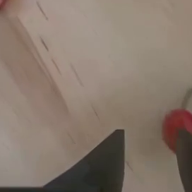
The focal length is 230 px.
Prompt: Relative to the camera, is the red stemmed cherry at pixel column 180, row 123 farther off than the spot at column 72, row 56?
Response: no

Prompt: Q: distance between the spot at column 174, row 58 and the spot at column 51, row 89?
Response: 0.083 m

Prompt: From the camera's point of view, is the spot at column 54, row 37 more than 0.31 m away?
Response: no

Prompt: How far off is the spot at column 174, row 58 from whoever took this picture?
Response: 0.140 m

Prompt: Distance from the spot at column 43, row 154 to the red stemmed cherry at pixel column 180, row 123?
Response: 0.092 m

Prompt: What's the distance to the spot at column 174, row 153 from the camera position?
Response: 0.141 m

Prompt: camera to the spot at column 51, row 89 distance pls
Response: 0.157 m

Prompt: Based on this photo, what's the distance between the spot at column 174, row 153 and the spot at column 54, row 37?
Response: 0.108 m

